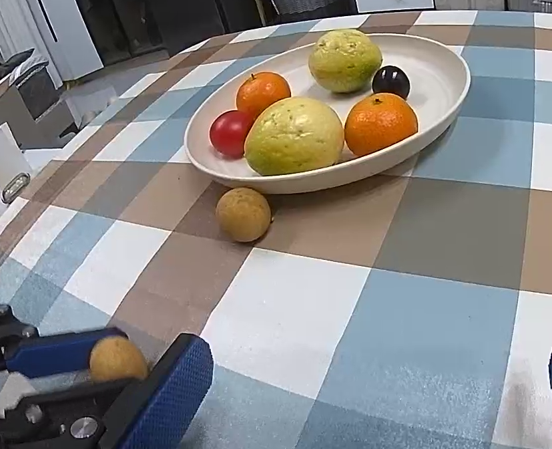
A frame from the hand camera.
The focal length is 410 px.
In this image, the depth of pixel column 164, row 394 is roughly 9 cm.
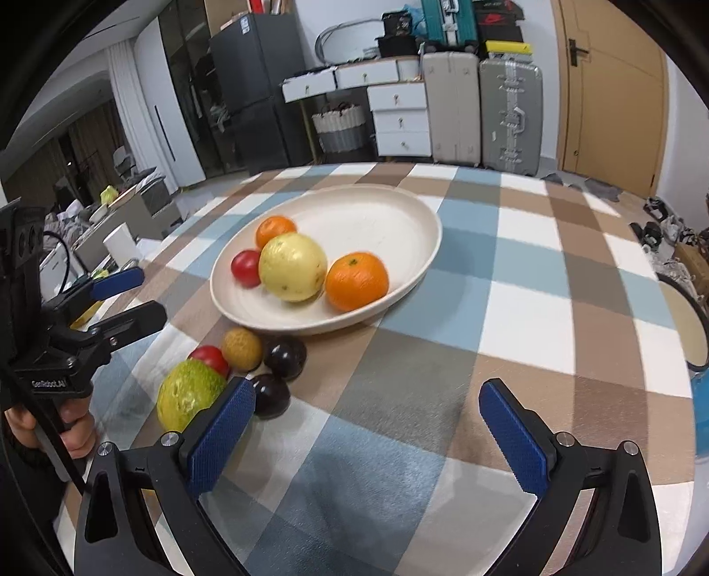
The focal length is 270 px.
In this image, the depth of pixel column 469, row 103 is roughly 118 cm.
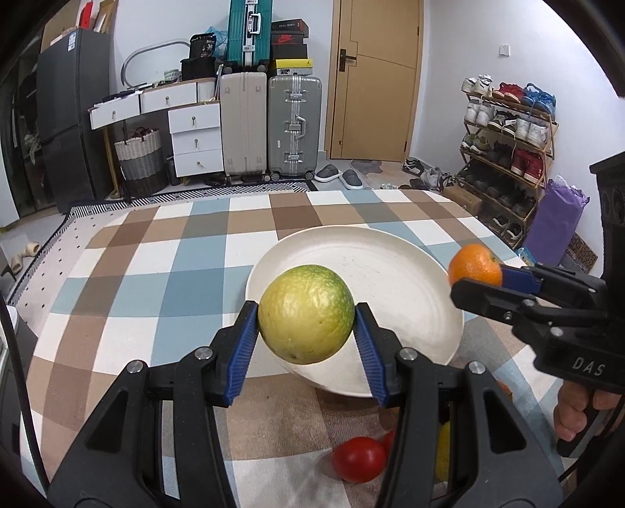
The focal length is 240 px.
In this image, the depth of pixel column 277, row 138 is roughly 159 cm.
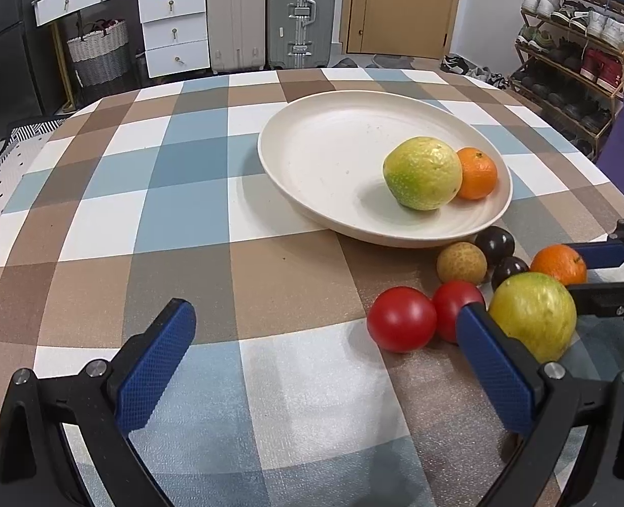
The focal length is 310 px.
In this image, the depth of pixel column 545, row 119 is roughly 120 cm.
